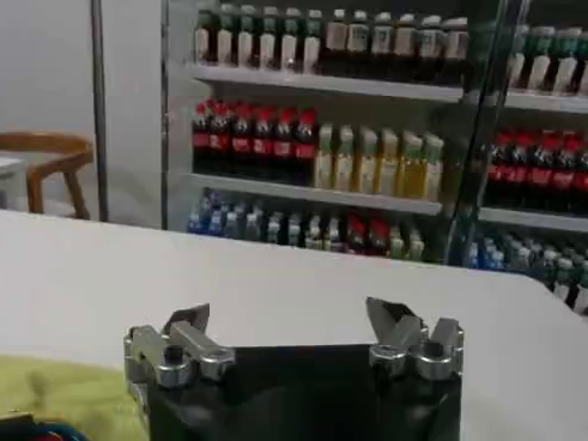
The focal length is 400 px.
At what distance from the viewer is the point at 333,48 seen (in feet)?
4.16

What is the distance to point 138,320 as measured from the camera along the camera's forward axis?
414 mm

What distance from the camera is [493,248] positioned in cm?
140.6

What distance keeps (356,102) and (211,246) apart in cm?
117.7

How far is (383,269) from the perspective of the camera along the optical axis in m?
0.61

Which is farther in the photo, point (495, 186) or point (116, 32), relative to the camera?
point (116, 32)

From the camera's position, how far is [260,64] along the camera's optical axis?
51.15 inches

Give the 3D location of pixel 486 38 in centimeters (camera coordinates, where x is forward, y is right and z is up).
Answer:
(112.2, 53.6, 50.4)

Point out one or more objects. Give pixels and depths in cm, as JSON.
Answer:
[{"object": "T-shirt", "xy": [2, 385], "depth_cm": 30.8}]

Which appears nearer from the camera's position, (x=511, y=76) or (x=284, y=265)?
(x=284, y=265)

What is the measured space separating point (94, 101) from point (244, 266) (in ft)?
5.84

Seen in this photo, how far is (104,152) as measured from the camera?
6.593 feet

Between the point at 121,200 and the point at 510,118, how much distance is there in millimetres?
1845

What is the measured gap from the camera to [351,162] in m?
1.34

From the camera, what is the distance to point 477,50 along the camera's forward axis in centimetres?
117.6

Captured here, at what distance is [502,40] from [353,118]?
633mm

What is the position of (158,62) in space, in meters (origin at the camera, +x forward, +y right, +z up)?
(1.848, -0.637, 0.738)

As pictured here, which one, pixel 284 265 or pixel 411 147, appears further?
pixel 411 147
